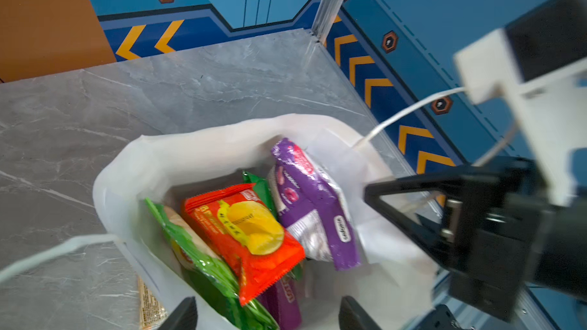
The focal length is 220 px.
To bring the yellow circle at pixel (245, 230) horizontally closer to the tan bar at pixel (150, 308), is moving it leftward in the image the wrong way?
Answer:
no
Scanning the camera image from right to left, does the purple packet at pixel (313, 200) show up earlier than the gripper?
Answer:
yes
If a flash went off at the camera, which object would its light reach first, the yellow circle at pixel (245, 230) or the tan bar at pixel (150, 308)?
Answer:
the yellow circle
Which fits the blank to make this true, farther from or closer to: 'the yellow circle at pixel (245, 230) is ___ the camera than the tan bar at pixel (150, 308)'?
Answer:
closer to
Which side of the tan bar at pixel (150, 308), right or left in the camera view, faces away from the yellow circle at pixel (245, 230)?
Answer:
left
